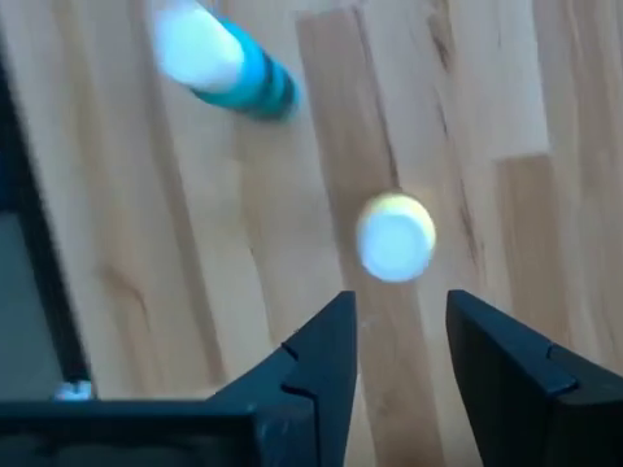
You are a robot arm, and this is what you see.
The teal bottle seen at (226, 59), left of the hand or right of it?
A) left B) right
A) left
Compute the distance along the gripper's forward axis from the finger tips to the teal bottle seen at (226, 59).
A) 7 cm B) 16 cm
A) 7 cm
To point directly at the teal bottle seen at (226, 59), which way does the arm need to shift in the wrist camera view, upward or downward?
A) down B) up
B) up
Tell me how much farther the gripper must advance to line up with the yellow bottle seen at (397, 239).
A) 17 cm B) 34 cm C) 5 cm D) 9 cm
C) 5 cm
